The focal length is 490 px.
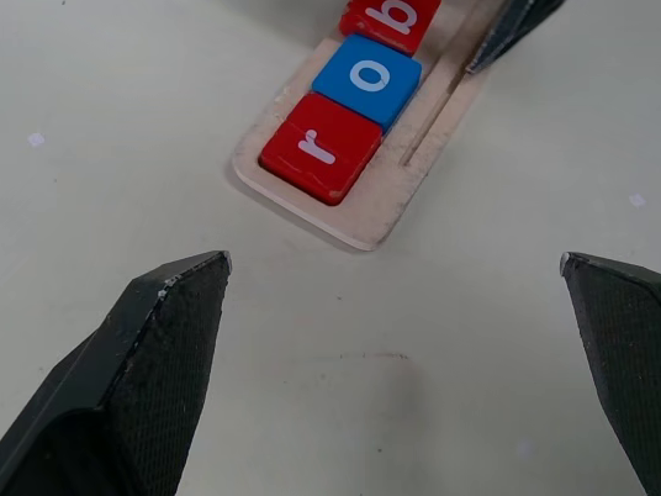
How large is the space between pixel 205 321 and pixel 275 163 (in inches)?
2.91

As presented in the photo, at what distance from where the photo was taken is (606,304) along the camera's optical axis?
0.083 m

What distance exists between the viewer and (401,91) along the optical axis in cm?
15.6

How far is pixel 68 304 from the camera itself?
0.138m

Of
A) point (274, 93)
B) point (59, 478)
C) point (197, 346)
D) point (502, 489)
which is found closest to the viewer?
point (59, 478)

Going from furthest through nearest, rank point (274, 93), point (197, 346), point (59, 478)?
point (274, 93), point (197, 346), point (59, 478)

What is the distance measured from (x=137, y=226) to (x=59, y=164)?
0.035m

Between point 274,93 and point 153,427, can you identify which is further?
point 274,93

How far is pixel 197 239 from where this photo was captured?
14.6cm

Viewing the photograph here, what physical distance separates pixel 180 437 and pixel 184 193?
0.091m

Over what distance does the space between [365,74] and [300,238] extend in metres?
0.060

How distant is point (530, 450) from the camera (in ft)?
0.391

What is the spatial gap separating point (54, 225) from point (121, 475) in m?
0.107

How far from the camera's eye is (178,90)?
0.543 ft

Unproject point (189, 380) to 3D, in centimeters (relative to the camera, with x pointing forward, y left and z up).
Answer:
(8.0, 2.3, -2.1)

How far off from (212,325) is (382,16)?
0.125m

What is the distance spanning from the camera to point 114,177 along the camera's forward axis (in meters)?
0.154

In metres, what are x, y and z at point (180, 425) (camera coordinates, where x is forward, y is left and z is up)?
(0.076, 0.023, -0.027)

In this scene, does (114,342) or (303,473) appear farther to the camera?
(303,473)

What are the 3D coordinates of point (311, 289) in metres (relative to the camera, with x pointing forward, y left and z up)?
(0.139, 0.005, -0.012)

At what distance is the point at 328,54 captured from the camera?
0.551 feet

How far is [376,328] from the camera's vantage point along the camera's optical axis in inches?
5.30

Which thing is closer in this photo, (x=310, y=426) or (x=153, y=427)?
(x=153, y=427)
